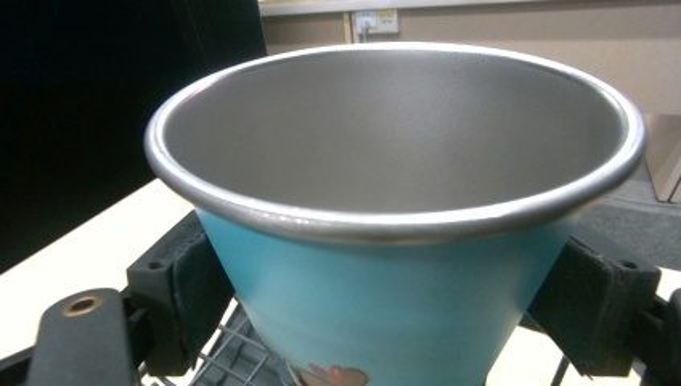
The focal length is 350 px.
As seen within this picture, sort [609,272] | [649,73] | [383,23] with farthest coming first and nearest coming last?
1. [383,23]
2. [649,73]
3. [609,272]

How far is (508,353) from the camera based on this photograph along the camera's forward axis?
23.1cm

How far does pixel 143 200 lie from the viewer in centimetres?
44.8

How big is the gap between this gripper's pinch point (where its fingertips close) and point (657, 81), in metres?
1.428

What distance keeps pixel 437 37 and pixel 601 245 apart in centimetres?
138.1

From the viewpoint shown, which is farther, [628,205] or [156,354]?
[628,205]

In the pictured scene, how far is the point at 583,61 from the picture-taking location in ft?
3.702

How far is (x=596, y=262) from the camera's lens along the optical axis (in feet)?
0.218

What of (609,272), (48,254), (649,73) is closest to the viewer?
(609,272)

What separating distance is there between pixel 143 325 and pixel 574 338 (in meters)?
0.087

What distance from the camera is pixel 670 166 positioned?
3.923 feet

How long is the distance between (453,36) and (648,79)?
61.8 centimetres

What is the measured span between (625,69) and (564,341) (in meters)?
1.396

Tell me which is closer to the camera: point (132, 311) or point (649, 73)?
point (132, 311)

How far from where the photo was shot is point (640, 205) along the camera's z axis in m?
1.228

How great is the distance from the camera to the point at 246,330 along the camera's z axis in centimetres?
22.7

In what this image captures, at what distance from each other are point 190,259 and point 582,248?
0.260 feet

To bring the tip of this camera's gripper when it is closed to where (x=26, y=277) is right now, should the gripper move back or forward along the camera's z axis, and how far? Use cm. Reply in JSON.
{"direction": "forward", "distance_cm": 23.8}

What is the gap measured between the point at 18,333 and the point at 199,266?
0.339 m

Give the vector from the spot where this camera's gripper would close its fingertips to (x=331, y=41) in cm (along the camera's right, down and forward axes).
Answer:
(-4.4, -65.2, 137.2)

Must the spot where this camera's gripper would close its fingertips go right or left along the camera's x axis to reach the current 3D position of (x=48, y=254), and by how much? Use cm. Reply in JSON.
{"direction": "left", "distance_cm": 32.5}

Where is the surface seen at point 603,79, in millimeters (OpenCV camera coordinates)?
(861, -369, 1132)

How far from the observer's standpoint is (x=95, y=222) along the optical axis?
0.419 meters

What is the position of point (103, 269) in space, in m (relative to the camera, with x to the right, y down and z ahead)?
(-0.235, 0.076, 0.345)

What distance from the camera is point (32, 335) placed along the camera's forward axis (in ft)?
0.944

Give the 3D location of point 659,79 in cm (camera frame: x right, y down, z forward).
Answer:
(99.5, -35.2, 108.2)

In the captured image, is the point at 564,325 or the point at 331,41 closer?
the point at 564,325
